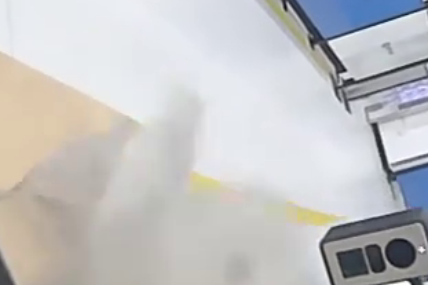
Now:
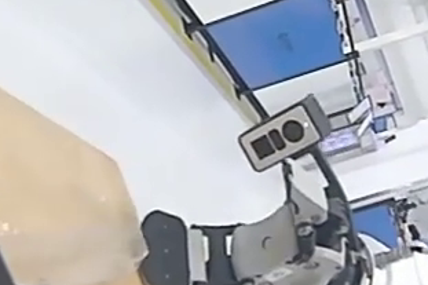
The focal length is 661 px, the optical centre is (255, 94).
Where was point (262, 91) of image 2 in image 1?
[337, 41]
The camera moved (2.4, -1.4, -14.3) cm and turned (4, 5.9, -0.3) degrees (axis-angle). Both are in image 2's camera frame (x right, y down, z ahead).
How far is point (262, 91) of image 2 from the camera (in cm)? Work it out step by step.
In image 1: (337, 41)
Lens distortion: small
Corrected for the turn = (337, 41) rotated by (-4, -5.9, 0.3) degrees = (268, 88)
Parallax in x = 268 - 262 = 6 px, too small to triangulate
Estimated depth: about 526.6 cm
